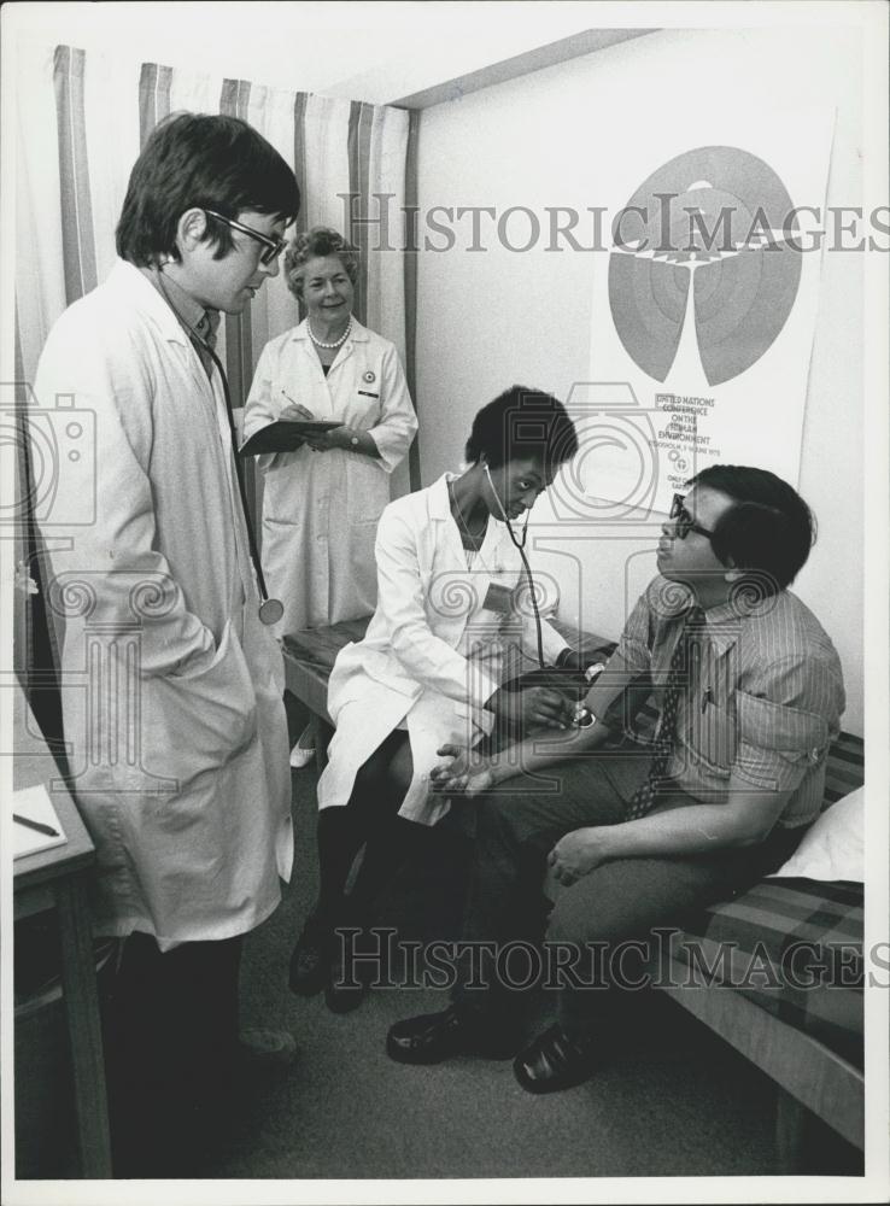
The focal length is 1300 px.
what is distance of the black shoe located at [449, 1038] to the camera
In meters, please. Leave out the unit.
2.111
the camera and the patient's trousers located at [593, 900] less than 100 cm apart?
no
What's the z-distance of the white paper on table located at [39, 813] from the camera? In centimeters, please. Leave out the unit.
194.6
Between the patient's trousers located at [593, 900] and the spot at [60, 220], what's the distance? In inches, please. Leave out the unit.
53.4
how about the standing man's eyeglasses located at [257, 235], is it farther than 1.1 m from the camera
yes
